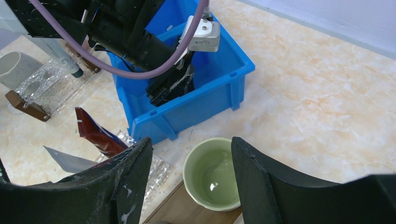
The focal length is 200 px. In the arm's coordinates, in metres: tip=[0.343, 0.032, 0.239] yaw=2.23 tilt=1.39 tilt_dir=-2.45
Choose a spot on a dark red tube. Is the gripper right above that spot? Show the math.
Dark red tube: pixel (98, 134)
Where the gripper would land: (216, 188)
Error right in the image ≈ -0.135 m
Error up in the image ≈ 0.046 m
Image right, in the arm's axes = (cos(yaw), sin(yaw)) = (cos(2.23), sin(2.23)) = (-0.612, 0.790)
Image up, in the arm's axes = (-sin(yaw), cos(yaw)) = (-0.790, -0.612)
Move = error right × image right + error up × image up = -0.135 × (-0.612, 0.790) + 0.046 × (-0.790, -0.612) = (0.046, -0.135) m
New position = tip + move = (0.343, 0.032) + (0.046, -0.135) = (0.389, -0.103) m
Length of the move = √(0.046² + (-0.135)²) = 0.143 m
Lined up (within 0.02 m)? 0.143 ≥ 0.02, so no
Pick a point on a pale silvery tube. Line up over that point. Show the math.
Pale silvery tube: pixel (63, 161)
Where the gripper would land: (216, 188)
Error right in the image ≈ -0.170 m
Error up in the image ≈ 0.013 m
Image right, in the arm's axes = (cos(yaw), sin(yaw)) = (cos(2.23), sin(2.23)) = (-0.612, 0.790)
Image up, in the arm's axes = (-sin(yaw), cos(yaw)) = (-0.790, -0.612)
Move = error right × image right + error up × image up = -0.170 × (-0.612, 0.790) + 0.013 × (-0.790, -0.612) = (0.094, -0.142) m
New position = tip + move = (0.343, 0.032) + (0.094, -0.142) = (0.437, -0.110) m
Length of the move = √(0.094² + (-0.142)²) = 0.170 m
Lined up to begin with (within 0.02 m)? 0.170 ≥ 0.02, so no
